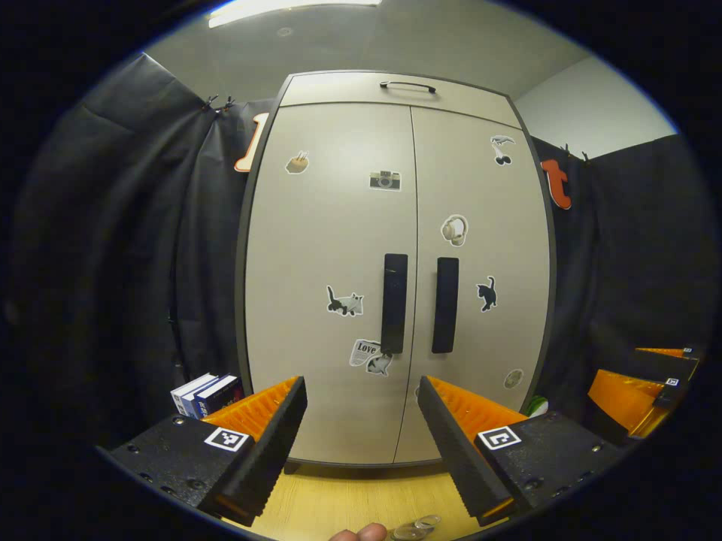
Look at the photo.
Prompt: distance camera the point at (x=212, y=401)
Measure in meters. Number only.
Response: 0.348

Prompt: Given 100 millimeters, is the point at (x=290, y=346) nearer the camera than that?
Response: No.

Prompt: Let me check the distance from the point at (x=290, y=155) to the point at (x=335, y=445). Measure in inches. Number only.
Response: 20.5

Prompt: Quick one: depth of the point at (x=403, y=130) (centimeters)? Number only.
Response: 30.6

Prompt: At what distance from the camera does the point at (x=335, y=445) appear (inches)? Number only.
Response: 11.6

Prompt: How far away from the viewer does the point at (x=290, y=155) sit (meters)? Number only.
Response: 0.307

